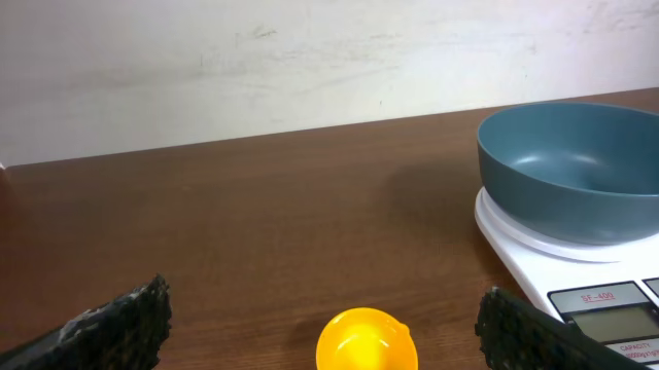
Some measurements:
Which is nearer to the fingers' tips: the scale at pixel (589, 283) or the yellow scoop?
Nearer: the yellow scoop
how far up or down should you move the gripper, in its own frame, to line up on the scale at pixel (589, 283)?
10.5 cm down
